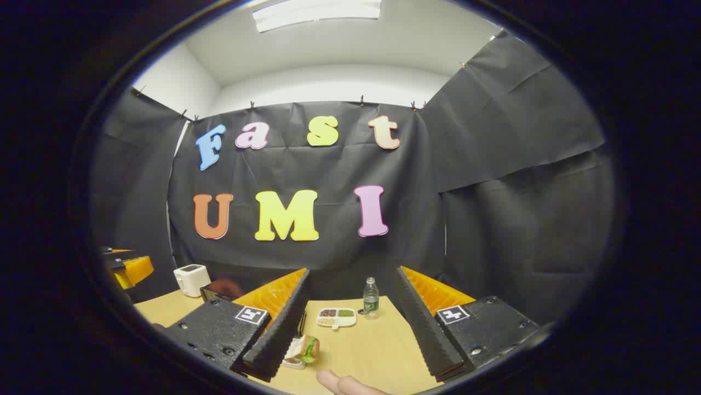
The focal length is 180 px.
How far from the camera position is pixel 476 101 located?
57.2cm

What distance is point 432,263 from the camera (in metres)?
0.932

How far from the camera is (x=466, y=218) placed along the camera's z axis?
2.513 ft

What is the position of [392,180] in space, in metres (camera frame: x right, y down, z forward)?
(0.234, -0.132, 0.986)

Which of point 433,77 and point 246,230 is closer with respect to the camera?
point 246,230

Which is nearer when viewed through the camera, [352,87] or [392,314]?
[392,314]

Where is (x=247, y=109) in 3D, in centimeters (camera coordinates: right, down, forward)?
(-72.4, -72.1, 91.7)

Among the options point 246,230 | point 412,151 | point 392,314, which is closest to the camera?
point 392,314

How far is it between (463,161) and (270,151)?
1.090m

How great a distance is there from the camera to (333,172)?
995mm

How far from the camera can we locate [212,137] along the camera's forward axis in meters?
0.821

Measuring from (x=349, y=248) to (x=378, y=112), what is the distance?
1024mm

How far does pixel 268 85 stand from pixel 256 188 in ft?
3.518

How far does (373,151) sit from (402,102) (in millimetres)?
604

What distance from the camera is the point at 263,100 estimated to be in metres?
1.008

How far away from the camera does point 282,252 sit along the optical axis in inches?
34.48

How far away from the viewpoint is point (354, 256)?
912 millimetres

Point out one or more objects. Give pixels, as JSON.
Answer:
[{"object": "sandwich", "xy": [304, 348]}]
